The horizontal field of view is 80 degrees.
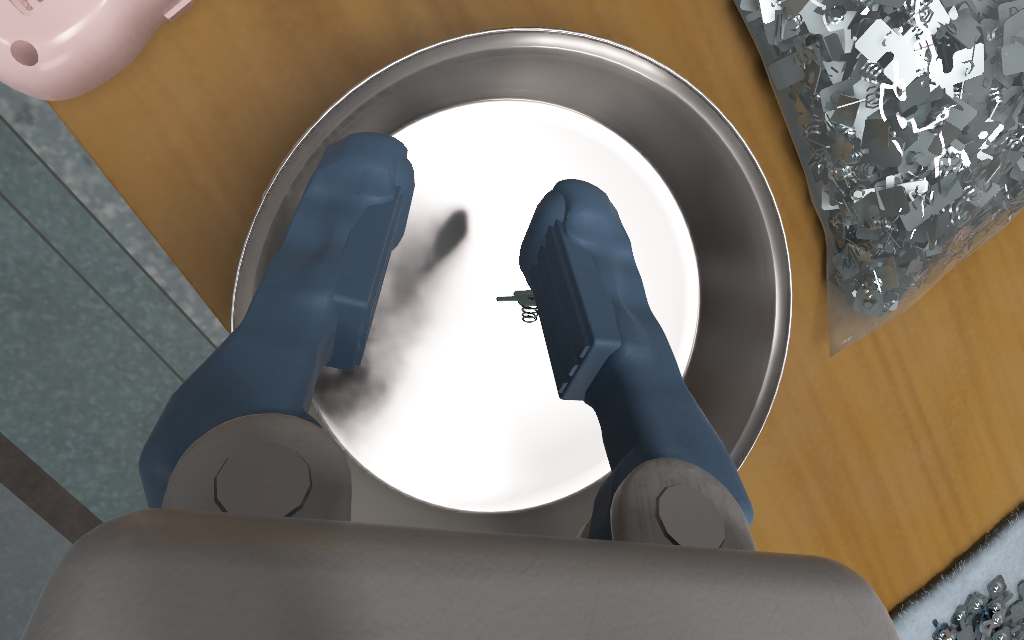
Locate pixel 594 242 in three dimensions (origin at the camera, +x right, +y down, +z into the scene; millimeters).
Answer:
(15, -14, 109)

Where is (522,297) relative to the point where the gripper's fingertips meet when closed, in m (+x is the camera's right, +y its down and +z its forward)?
(0.011, 0.016, 0.056)

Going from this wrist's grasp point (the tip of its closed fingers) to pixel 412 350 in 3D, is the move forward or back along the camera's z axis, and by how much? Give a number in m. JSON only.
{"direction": "forward", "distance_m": 0.057}

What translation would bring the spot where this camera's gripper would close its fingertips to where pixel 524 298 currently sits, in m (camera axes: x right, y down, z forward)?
(0.012, 0.016, 0.056)

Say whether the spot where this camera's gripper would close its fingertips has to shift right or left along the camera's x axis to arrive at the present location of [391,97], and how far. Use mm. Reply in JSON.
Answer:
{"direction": "left", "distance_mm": 20}

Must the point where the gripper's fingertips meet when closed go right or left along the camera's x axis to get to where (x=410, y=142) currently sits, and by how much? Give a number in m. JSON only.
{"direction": "left", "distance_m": 0.020}

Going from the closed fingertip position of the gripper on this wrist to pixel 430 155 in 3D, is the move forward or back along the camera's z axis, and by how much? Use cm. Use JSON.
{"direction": "forward", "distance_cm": 4.9}

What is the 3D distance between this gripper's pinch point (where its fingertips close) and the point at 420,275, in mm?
58

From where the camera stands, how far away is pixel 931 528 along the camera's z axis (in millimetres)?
267

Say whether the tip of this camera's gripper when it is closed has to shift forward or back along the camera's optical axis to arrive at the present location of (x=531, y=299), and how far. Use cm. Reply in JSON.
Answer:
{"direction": "forward", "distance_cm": 5.6}

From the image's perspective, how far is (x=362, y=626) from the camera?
0.04 m

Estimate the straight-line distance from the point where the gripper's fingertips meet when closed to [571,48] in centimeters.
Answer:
5.5

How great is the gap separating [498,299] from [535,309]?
13 millimetres

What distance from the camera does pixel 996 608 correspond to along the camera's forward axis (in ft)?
0.90

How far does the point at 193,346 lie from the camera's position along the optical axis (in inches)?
34.20

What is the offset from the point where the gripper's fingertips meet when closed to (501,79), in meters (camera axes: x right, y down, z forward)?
(0.006, -0.041, 0.039)

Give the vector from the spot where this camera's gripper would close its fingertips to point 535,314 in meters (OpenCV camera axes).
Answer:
(0.016, 0.021, 0.066)

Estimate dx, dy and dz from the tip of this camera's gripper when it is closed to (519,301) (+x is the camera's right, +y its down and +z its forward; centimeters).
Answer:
(1.1, 1.7, 5.4)
